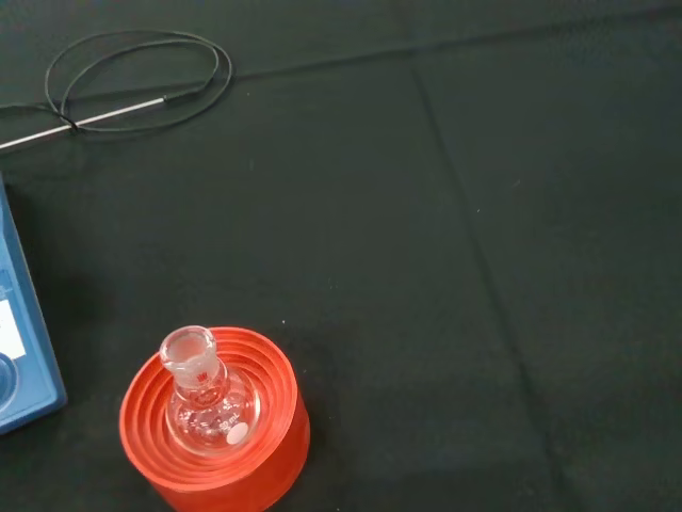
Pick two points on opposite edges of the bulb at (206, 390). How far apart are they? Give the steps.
Real size ≈ 4.3 cm
Edge pixels: (173, 393), (252, 386)
Apparent size = √((252 − 173)² + (393 − 386)²) = 79 px
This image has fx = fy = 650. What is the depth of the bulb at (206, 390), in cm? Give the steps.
Depth = focal length × real size ÷ apparent size = 650 × 4.3 ÷ 79 = 35.4 cm
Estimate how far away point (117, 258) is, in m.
0.485
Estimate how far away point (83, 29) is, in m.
0.701
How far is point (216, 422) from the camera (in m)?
0.338
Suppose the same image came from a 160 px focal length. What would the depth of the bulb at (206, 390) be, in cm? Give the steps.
Depth = focal length × real size ÷ apparent size = 160 × 4.3 ÷ 79 = 8.7 cm
